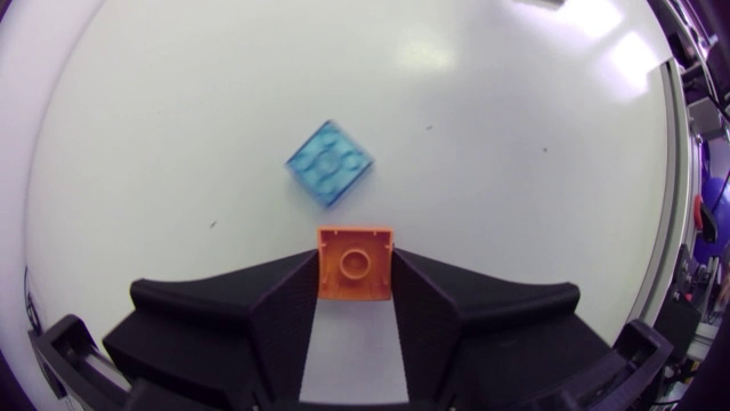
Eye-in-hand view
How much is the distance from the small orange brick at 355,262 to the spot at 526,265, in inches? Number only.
4.2
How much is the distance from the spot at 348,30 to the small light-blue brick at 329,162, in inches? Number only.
3.7
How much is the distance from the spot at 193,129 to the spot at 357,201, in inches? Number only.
4.8
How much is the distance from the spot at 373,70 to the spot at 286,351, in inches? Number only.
5.7
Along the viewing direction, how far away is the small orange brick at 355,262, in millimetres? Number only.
109
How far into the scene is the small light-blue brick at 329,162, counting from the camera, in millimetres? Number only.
122
